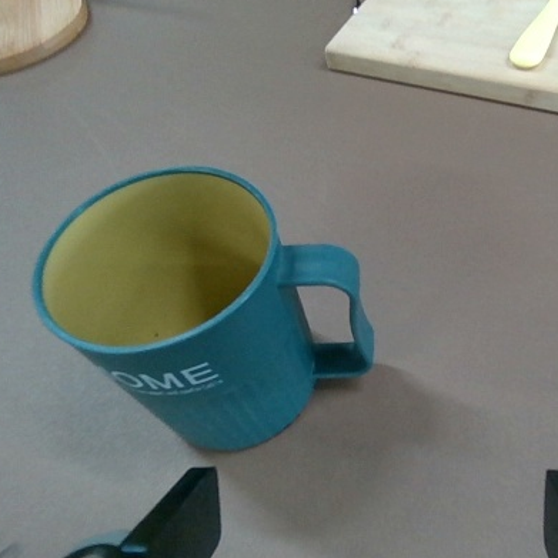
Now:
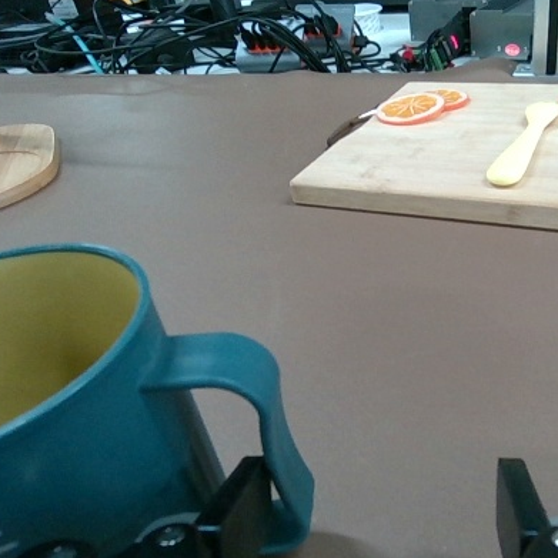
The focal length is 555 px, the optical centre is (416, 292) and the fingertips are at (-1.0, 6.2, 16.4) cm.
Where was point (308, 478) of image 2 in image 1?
[371, 332]
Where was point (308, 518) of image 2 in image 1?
[372, 359]
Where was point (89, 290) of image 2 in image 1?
[216, 202]
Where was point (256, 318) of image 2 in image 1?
[307, 190]
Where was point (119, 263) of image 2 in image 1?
[243, 187]
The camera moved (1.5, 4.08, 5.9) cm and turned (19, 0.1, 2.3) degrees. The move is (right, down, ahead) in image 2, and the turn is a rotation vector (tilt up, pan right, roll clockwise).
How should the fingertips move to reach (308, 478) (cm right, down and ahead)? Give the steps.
Match in image 1: (371, 332)
Lens distortion: small
With the camera's turn undone = (371, 332) rotated by (-19, -0.1, -2.3) degrees = (372, 531)
Shift in x = 372 − 308 = 64 px
Pixels from centre = 372 − 416 = -44 px
Depth = (focal length × move right − pixels from centre × move ahead) ÷ shift = (555 × 1.5 − (-44) × 5.9) ÷ 64 = (832.5 − (-259.6)) ÷ 64 = 1092.1 ÷ 64 = 17.1 cm
Right of the camera = (x − centre x) × depth ÷ focal length = (308 − 416) × 17.1 ÷ 555 = -3.3 cm
Down from the camera = (y − centre y) × depth ÷ focal length = (478 − 292) × 17.1 ÷ 555 = 5.7 cm
From the fingertips = (right, down, depth) − fingertips = (-3.3, 5.7, 17.1) − (-1.0, 6.2, 16.4) = (-2.3, -0.5, 0.7) cm
Between the fingers? maybe
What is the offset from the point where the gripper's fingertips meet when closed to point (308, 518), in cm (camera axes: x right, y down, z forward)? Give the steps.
Match in image 1: (372, 359)
Lens distortion: small
With the camera's turn undone = (372, 359) rotated by (-19, -0.1, -2.3) degrees = (373, 563)
Shift in x = 373 − 308 = 65 px
Pixels from centre = 373 − 416 = -43 px
Depth = (focal length × move right − pixels from centre × move ahead) ÷ shift = (555 × 1.5 − (-43) × 5.9) ÷ 65 = (832.5 − (-253.7)) ÷ 65 = 1086.2 ÷ 65 = 16.7 cm
Right of the camera = (x − centre x) × depth ÷ focal length = (308 − 416) × 16.7 ÷ 555 = -3.2 cm
Down from the camera = (y − centre y) × depth ÷ focal length = (518 − 292) × 16.7 ÷ 555 = 6.8 cm
From the fingertips = (right, down, depth) − fingertips = (-3.2, 6.8, 16.7) − (-1.0, 6.2, 16.4) = (-2.2, 0.6, 0.3) cm
Between the fingers? maybe
